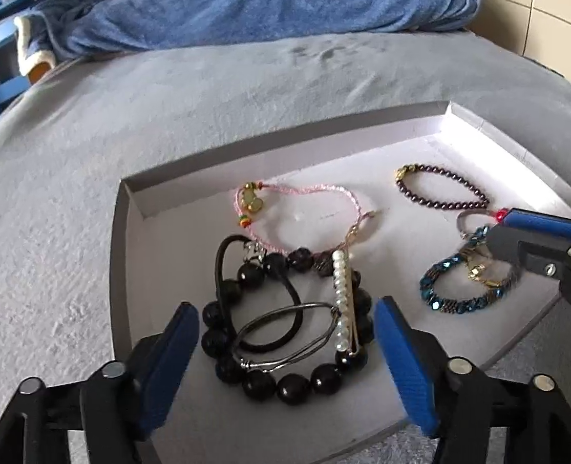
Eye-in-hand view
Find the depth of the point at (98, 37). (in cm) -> 59.5
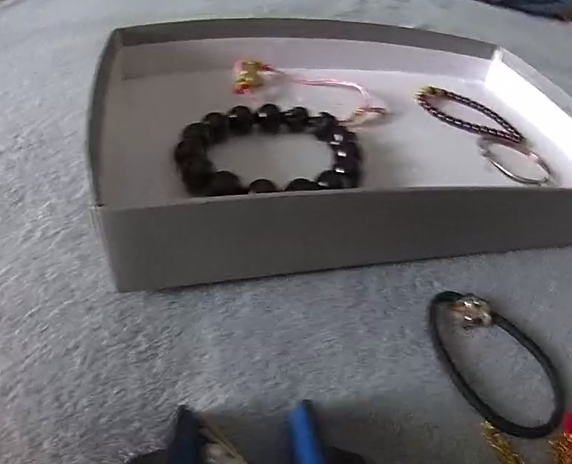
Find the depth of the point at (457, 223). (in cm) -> 15.7
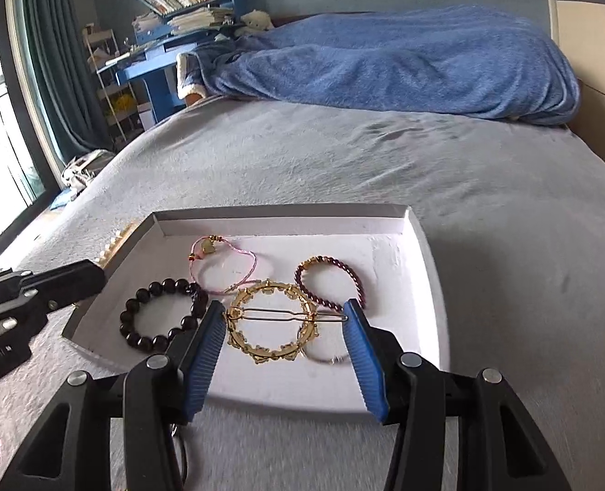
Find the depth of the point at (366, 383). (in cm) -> 7.9
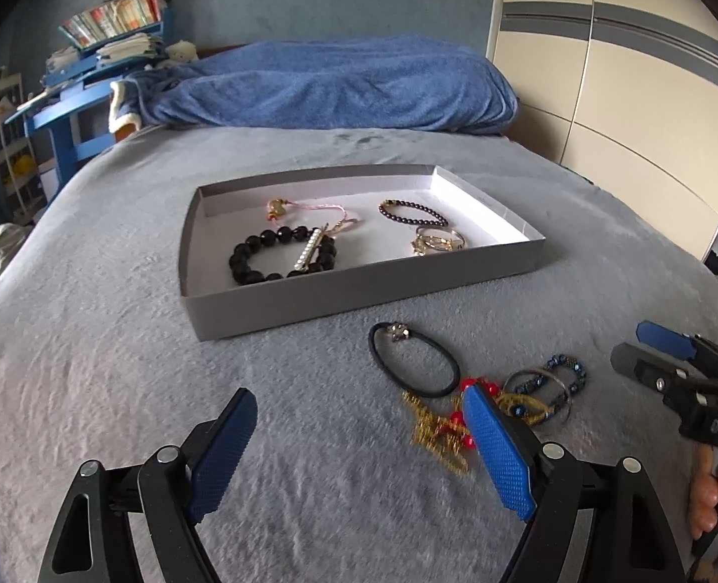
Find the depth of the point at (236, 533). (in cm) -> 9.1
